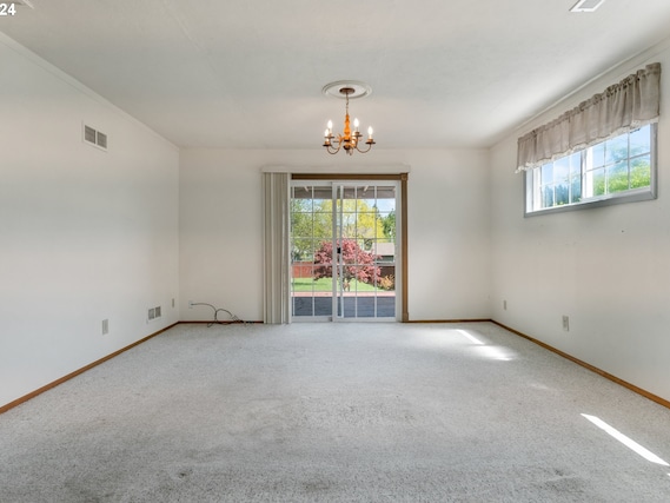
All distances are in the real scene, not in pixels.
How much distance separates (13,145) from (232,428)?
2493mm

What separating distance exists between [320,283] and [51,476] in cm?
417

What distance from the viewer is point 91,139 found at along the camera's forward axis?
12.2 ft

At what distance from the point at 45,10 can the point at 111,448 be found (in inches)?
102

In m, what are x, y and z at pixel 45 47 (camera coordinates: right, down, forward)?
(-2.09, -1.47, 2.87)

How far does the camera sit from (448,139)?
535 cm

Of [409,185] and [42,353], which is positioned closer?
[42,353]

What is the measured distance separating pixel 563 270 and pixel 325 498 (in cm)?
339

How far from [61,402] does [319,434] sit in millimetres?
1950

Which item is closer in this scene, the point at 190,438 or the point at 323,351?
the point at 190,438

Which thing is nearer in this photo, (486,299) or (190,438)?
(190,438)

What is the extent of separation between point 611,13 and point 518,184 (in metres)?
2.73

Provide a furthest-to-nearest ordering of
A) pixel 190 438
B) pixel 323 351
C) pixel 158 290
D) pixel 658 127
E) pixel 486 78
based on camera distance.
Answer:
1. pixel 158 290
2. pixel 323 351
3. pixel 486 78
4. pixel 658 127
5. pixel 190 438

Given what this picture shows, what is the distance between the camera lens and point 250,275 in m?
5.80

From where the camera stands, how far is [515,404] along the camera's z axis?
2.78 meters

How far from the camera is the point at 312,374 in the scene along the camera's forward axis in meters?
3.53

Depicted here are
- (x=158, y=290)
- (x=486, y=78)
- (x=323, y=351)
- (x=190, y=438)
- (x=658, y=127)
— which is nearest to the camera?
(x=190, y=438)

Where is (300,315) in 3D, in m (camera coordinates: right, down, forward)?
(-0.51, 0.95, 5.90)

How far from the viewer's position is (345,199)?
5889 mm

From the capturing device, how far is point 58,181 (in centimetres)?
327

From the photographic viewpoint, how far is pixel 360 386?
125 inches

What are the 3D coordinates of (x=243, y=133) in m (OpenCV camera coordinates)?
(-1.16, -1.49, 5.02)

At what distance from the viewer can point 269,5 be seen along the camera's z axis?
2.35m
